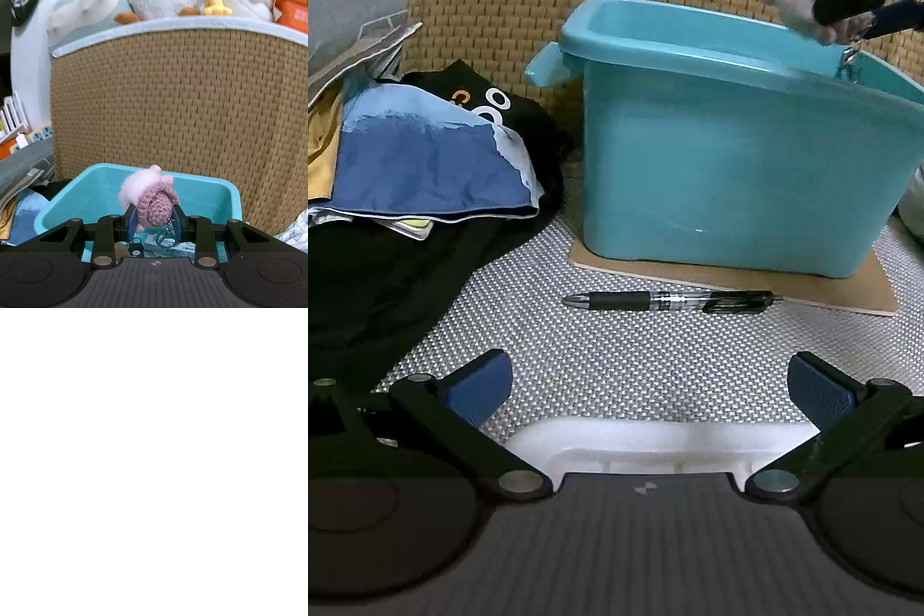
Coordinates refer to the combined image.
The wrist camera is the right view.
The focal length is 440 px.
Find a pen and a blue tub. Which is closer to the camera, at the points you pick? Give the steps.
Pen: at (674, 301), depth ≈ 28.4 cm
Blue tub: at (748, 159), depth ≈ 25.1 cm
Comparison: 25.1 < 28.4
Answer: blue tub
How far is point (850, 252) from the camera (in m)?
0.308
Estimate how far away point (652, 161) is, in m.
0.252
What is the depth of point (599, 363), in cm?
23.7
